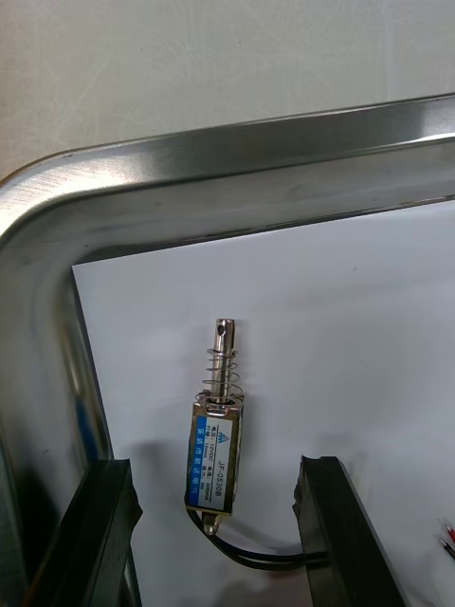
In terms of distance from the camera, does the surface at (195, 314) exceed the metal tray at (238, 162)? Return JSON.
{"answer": true}
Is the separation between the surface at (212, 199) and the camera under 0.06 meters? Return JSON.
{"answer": false}
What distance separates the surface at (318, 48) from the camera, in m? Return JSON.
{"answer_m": 0.123}
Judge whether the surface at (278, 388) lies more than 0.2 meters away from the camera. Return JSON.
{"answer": false}
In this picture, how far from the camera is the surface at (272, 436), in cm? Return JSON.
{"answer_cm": 12.0}
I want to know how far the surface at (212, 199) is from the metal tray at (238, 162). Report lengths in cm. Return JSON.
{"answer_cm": 1.3}
